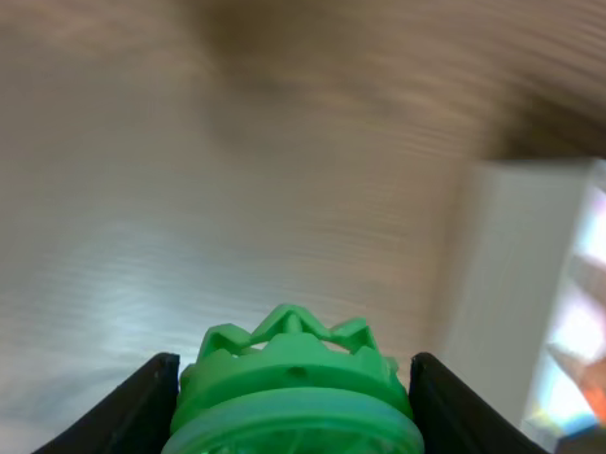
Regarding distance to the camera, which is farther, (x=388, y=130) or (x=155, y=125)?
(x=388, y=130)

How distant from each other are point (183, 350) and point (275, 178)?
0.127 meters

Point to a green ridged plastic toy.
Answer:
(290,382)

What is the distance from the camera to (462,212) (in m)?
0.307

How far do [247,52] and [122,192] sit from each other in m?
0.113

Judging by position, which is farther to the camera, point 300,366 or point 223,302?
point 223,302

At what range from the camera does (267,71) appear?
0.851ft

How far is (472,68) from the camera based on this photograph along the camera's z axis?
0.293 meters

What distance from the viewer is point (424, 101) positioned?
288mm

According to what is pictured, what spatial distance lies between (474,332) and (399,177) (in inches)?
4.75

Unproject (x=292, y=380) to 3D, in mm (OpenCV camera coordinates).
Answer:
(-2, 27, 73)

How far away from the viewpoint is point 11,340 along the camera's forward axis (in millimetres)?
244

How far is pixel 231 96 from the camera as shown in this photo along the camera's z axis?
0.256 metres

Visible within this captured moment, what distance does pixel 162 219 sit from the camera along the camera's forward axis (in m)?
0.256

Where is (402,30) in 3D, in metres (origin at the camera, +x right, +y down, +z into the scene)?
(0.065, -0.128, 0.277)

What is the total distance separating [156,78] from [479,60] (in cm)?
21.5

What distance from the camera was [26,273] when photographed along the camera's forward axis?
9.47 inches

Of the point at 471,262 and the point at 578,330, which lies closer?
the point at 578,330
